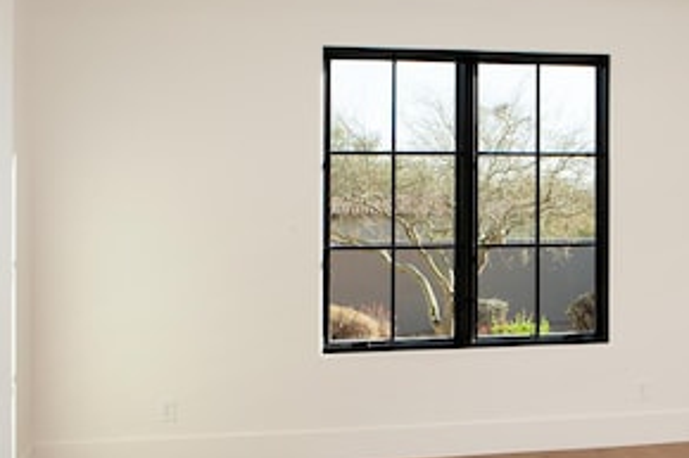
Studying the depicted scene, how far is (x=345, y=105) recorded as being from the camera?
16.9ft

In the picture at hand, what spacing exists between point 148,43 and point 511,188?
2058 millimetres

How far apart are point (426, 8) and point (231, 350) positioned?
2.06 meters

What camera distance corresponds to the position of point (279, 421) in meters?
5.02

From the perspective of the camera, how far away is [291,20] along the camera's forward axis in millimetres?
5012

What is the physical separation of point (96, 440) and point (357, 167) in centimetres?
189

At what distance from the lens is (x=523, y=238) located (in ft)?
17.4

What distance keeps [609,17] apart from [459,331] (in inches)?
76.0

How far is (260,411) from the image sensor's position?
501cm

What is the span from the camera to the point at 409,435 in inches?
200

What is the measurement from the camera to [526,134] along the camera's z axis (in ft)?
17.3

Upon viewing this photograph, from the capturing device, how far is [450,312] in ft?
17.2

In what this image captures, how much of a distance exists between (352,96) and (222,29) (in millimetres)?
752

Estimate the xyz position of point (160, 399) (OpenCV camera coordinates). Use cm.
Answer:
(-91, 85, 495)

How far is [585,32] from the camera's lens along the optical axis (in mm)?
5244

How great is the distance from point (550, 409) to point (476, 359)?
50 centimetres

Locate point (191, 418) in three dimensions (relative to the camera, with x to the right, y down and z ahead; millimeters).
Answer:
(-759, 953, 4973)

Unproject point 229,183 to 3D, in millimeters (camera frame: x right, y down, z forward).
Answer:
(-578, -231, 4995)
